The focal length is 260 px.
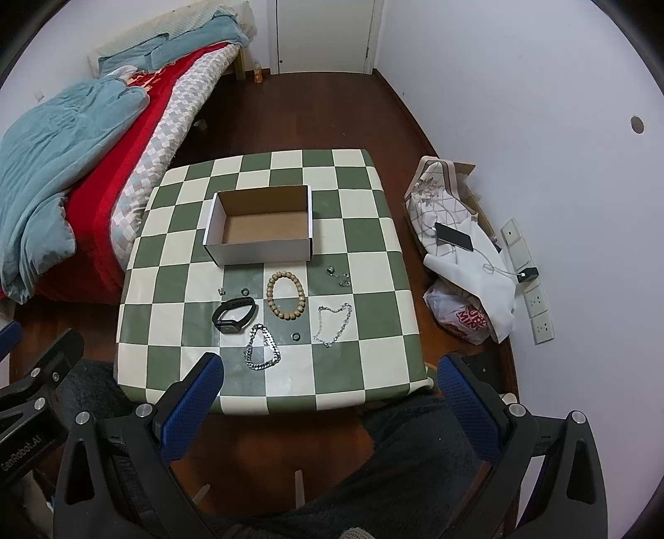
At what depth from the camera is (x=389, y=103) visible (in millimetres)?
1561

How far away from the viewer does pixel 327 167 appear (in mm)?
565

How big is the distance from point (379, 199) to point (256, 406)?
470 mm

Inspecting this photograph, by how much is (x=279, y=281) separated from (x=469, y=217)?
0.798m

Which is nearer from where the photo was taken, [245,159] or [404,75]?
[245,159]

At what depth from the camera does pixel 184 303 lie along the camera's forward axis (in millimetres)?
410

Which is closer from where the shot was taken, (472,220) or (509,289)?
(509,289)

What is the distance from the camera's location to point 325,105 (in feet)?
4.807

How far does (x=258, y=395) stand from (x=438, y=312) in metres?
0.686

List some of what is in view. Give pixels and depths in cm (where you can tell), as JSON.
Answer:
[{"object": "open empty cardboard box", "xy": [261, 226], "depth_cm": 48.3}, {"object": "thick silver chain", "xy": [261, 347]}, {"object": "phone", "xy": [454, 238], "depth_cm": 80.1}, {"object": "wooden bead bracelet", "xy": [286, 294]}, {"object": "black smart band", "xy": [234, 314]}, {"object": "green-and-white checked table", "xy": [173, 314], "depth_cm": 39.9}]

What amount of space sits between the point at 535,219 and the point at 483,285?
30.7cm

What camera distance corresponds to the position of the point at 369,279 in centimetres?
45.2

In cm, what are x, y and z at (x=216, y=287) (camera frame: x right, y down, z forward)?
(-20.3, 1.0, 42.7)

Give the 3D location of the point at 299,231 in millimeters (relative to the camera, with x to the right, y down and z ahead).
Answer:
(-57, -96, 482)

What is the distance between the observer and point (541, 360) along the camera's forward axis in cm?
61.0

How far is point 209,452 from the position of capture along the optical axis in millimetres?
645

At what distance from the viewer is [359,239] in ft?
1.591

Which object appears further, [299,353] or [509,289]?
[509,289]
